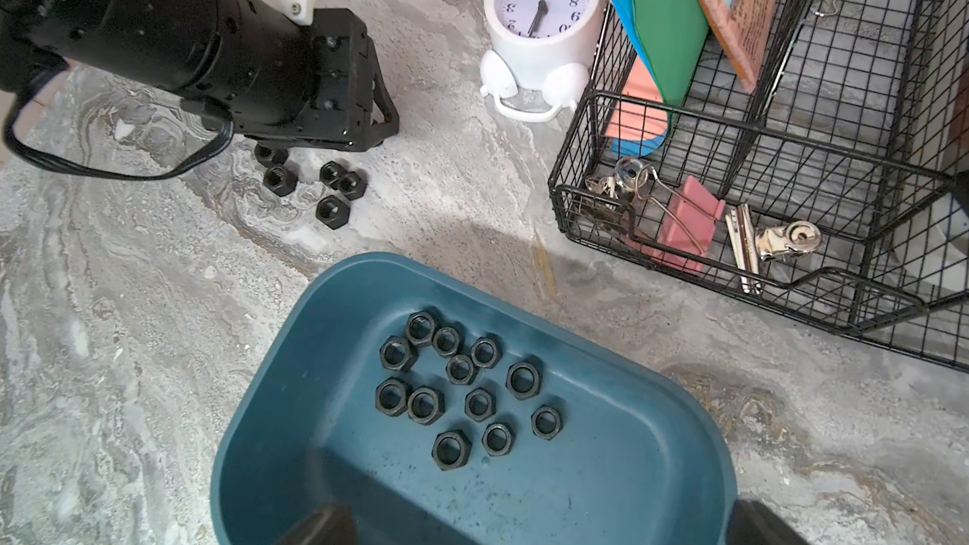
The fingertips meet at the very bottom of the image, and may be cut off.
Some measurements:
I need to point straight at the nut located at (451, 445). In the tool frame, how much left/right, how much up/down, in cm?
Left 6.1cm; down 11.0cm
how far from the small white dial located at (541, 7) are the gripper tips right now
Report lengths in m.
0.330m
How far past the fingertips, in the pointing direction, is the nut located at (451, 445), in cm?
12.8cm
